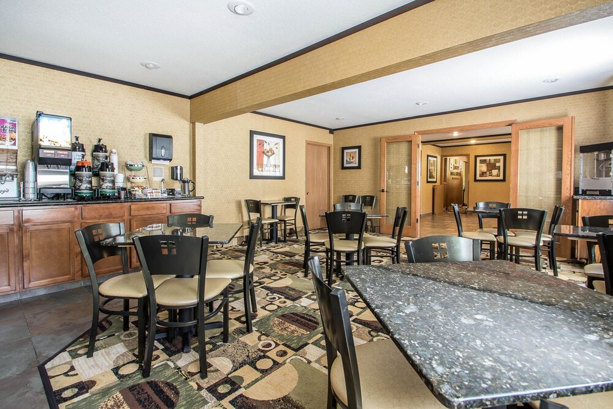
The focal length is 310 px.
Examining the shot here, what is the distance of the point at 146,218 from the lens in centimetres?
434

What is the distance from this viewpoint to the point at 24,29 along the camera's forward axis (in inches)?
123

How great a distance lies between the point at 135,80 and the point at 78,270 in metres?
2.77

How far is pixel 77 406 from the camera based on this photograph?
1706 millimetres

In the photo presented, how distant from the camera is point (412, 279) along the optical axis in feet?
4.68

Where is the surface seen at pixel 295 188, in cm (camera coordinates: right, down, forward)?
(-26, -39, 754)

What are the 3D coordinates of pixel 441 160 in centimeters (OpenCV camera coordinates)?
(529, -171, 1220)

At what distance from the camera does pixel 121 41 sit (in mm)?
3354

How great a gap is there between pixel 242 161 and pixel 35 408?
503 cm

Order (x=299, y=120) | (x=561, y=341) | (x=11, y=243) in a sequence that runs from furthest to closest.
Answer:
1. (x=299, y=120)
2. (x=11, y=243)
3. (x=561, y=341)

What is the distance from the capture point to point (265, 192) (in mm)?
6852

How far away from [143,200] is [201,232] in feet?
6.99

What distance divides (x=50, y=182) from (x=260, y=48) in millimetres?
3054

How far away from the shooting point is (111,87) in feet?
14.8

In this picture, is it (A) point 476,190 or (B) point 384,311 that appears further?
(A) point 476,190

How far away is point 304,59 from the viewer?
11.5 ft

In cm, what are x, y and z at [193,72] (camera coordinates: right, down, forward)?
(-155, -181, 425)

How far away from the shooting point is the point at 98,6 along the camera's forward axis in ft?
8.89

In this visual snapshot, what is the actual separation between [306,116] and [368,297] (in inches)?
249

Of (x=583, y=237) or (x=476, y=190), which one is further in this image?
(x=476, y=190)

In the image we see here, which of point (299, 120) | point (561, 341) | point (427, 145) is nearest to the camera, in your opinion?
point (561, 341)

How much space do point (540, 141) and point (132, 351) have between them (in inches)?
261

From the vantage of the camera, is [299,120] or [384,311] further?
[299,120]
